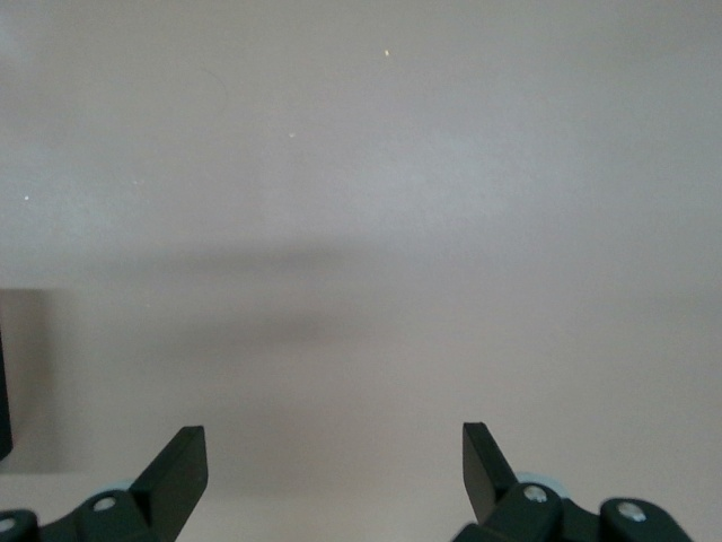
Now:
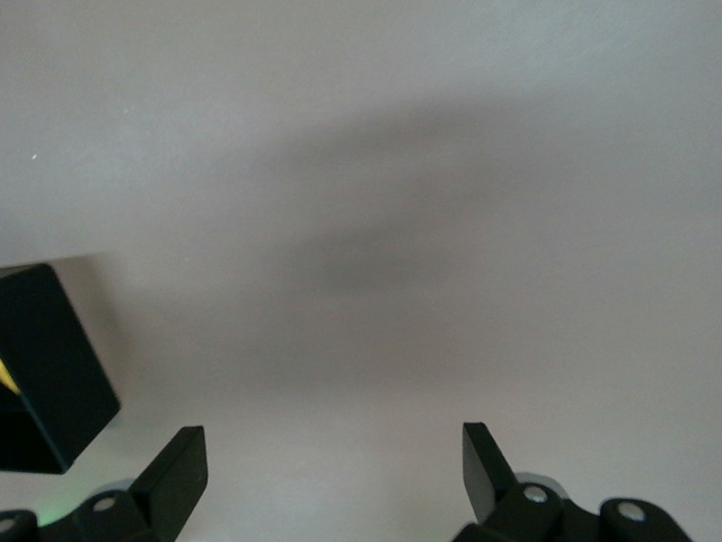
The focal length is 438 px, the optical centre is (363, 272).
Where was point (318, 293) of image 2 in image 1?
[259, 346]
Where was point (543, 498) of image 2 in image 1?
on the gripper
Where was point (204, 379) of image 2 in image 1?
[125, 421]
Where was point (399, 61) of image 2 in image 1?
[353, 196]
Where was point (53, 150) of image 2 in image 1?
[49, 196]
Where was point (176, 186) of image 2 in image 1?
[159, 245]
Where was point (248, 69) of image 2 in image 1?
[247, 176]
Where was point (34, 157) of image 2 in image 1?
[25, 198]
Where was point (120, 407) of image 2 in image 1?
[12, 448]
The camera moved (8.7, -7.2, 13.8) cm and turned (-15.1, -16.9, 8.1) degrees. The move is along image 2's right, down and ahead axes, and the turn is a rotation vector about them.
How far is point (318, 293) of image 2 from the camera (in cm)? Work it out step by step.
Same point in image 1: (259, 346)
Lens distortion: small
With the camera's turn undone = (259, 346) rotated by (15.1, 16.9, -8.1) degrees = (394, 233)
Shift in x = 394 − 318 = 76 px
Pixels from centre = 394 − 363 = 31 px
Depth = (focal length × move right − pixels from centre × move ahead) / shift = (438 × 8.7 − 31 × 13.8) / 76 = (3810.6 − 427.8) / 76 = 3382.8 / 76 = 44.5 cm
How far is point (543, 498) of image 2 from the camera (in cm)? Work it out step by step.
Same point in image 1: it moves with the camera, so can't triangulate
Depth ≈ 10.1 cm
